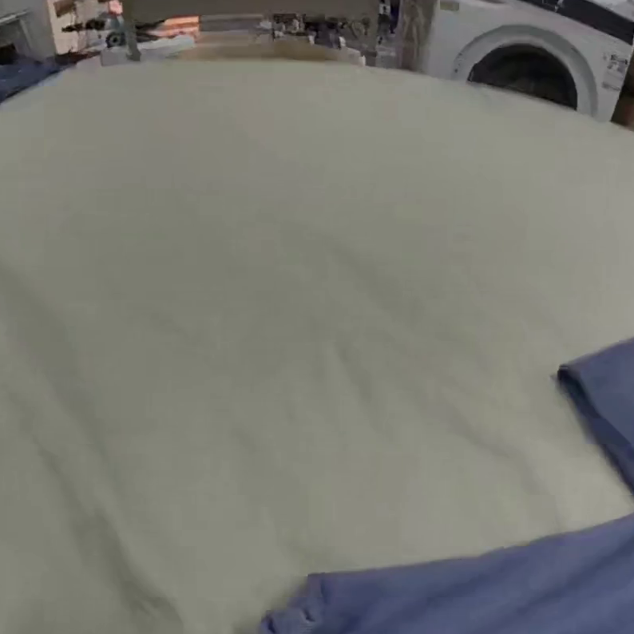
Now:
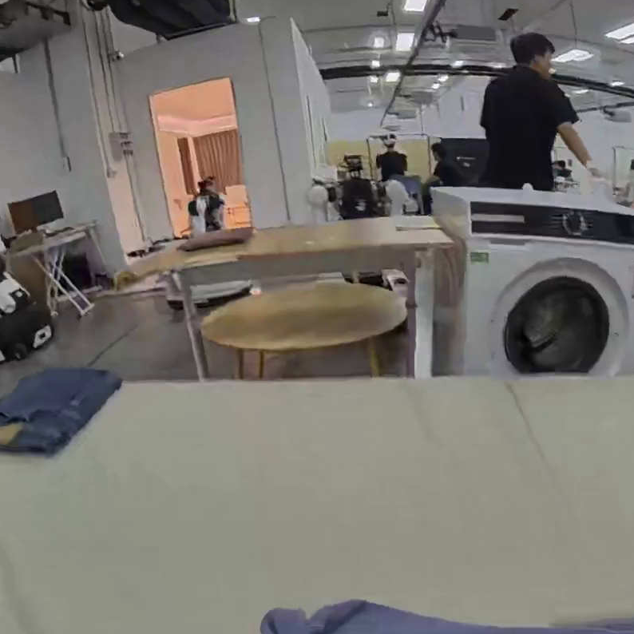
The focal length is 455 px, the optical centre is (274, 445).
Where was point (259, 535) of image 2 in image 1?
[210, 111]
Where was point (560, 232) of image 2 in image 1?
[537, 2]
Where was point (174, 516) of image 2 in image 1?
[115, 111]
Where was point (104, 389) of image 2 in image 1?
[40, 71]
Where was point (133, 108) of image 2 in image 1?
out of view
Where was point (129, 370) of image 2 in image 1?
hidden
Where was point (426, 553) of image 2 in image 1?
[394, 129]
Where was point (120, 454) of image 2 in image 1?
[57, 97]
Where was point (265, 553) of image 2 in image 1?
[216, 118]
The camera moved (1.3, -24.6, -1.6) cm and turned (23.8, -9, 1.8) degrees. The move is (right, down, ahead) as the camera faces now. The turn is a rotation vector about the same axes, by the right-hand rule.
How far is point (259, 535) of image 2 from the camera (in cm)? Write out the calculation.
Match in image 1: (210, 111)
Lens distortion: too large to triangulate
Estimated depth ≈ 48.7 cm
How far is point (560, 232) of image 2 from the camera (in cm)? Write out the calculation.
Match in image 1: (537, 2)
Lens distortion: too large to triangulate
Estimated depth ≈ 93.6 cm
